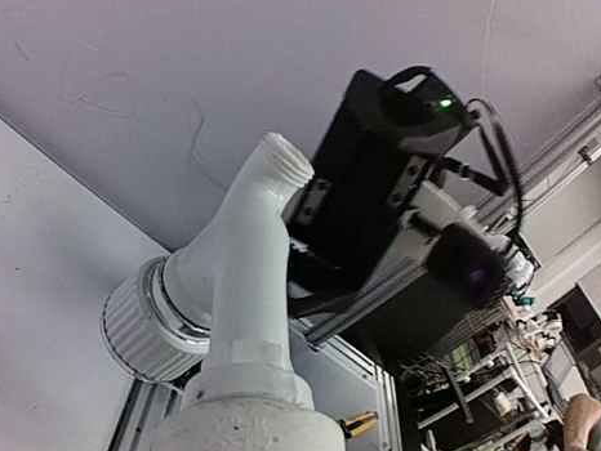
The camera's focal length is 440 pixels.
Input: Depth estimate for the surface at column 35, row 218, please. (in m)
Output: 0.543 metres.
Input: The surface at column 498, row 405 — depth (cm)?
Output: 251.7 centimetres.
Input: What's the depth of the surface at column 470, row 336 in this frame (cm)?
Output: 286.4 centimetres.
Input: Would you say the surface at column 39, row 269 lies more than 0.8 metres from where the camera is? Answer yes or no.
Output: No.
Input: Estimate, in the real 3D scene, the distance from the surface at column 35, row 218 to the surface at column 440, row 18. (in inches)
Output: 25.2 inches.
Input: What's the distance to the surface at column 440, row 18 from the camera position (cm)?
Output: 56.0 centimetres.
